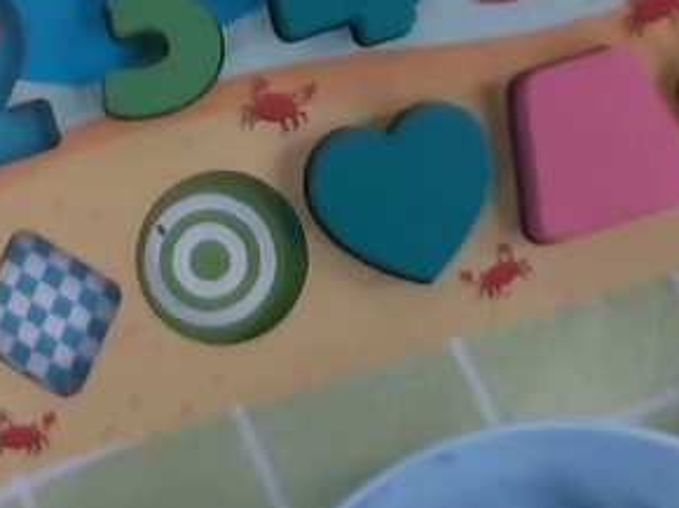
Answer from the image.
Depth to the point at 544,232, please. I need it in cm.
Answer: 28.7 centimetres
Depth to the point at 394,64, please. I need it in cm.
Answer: 28.9 centimetres
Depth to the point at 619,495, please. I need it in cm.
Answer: 27.6 centimetres
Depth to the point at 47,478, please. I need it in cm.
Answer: 27.6 centimetres
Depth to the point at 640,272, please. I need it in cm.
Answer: 29.4 centimetres
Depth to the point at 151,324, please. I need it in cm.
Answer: 27.9 centimetres
